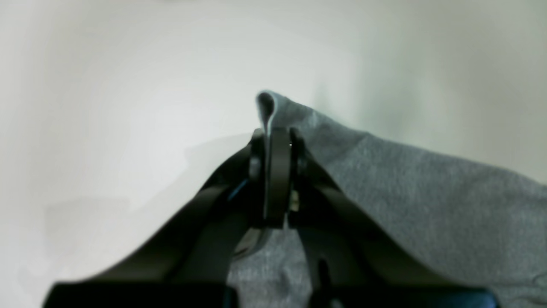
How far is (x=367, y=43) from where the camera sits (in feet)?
0.696

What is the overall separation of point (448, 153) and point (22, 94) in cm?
34.7

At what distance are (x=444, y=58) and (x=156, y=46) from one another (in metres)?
0.260

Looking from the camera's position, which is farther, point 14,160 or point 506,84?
point 506,84

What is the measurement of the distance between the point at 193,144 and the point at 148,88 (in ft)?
0.189

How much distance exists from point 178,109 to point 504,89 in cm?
30.5

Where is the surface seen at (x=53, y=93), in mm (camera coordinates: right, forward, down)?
(-170, 173, -48)

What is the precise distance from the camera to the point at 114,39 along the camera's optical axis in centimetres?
18.5

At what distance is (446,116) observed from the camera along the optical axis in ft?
0.691

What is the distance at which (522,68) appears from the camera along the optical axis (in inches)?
9.08

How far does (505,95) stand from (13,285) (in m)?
0.432

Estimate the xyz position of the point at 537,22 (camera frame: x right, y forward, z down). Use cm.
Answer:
(28.6, 24.7, -14.7)

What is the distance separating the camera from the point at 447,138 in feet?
0.680

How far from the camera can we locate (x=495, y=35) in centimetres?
23.3

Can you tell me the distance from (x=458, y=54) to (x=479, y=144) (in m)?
0.090

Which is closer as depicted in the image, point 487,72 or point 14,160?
point 14,160

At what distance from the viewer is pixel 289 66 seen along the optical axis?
0.654ft

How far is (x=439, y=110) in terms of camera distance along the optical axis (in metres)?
0.211

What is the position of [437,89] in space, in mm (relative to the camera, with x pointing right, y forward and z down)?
(148, 214, -62)

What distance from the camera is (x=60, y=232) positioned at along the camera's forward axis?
0.160 metres
